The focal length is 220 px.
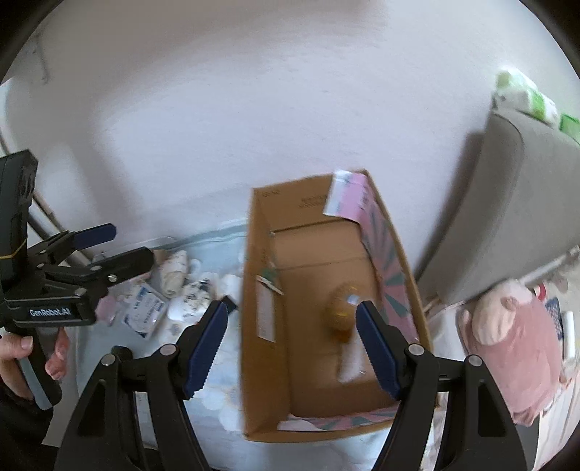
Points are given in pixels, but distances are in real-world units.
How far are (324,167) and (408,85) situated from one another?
16.1cm

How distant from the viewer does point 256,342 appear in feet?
0.66

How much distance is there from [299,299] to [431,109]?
31.6 cm

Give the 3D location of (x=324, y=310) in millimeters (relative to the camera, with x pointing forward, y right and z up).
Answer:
(285, 46, -89)

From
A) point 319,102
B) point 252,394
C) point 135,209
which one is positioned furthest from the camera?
point 135,209

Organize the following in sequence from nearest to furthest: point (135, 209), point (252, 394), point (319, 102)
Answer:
point (252, 394) → point (319, 102) → point (135, 209)

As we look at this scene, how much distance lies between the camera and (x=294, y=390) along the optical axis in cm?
22.7

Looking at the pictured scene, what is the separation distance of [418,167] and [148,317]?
487 millimetres

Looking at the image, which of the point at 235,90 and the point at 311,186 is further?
the point at 311,186

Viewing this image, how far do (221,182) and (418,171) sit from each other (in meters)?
0.29

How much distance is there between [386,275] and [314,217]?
14.9 cm

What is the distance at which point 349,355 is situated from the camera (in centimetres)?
24.0

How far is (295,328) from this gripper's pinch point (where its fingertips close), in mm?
166

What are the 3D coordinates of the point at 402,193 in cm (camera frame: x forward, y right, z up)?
(33.1, 18.9, 8.3)

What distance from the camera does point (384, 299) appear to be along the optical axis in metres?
0.25

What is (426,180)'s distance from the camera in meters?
0.30

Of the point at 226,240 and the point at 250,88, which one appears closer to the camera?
the point at 250,88

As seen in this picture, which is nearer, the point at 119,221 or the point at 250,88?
the point at 250,88

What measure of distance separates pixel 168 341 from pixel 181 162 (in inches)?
10.69

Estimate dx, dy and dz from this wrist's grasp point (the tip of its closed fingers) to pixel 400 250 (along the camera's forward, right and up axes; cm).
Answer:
(7.9, 11.2, 2.9)

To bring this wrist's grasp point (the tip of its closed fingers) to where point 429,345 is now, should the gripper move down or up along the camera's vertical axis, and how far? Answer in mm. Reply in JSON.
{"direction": "down", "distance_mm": 47}

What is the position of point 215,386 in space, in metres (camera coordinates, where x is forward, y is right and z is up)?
(0.245, -0.100, -0.193)

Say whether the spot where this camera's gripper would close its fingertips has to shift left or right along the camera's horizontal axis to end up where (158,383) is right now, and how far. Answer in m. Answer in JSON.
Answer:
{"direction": "left", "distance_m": 0.044}

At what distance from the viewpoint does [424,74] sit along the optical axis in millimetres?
168

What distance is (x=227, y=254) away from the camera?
0.38 m

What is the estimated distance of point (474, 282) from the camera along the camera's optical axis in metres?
0.33

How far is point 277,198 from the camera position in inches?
12.48
